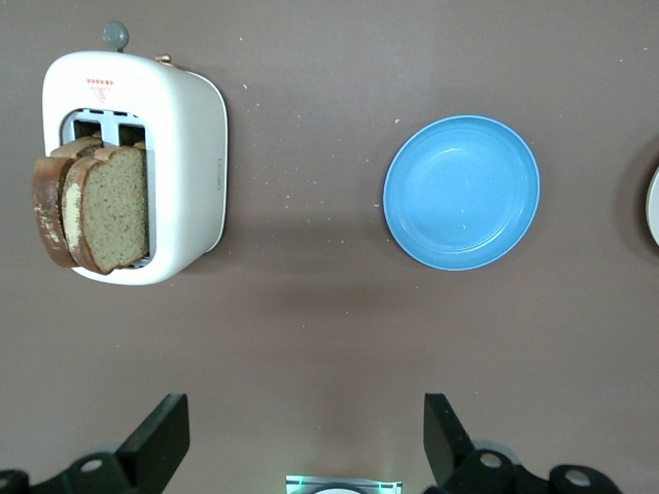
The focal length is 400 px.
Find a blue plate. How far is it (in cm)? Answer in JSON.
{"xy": [461, 193], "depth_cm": 52.2}
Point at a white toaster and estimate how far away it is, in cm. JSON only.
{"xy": [185, 154], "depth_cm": 38.5}
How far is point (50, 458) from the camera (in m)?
0.67
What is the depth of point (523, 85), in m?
0.49
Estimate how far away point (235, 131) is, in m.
0.51
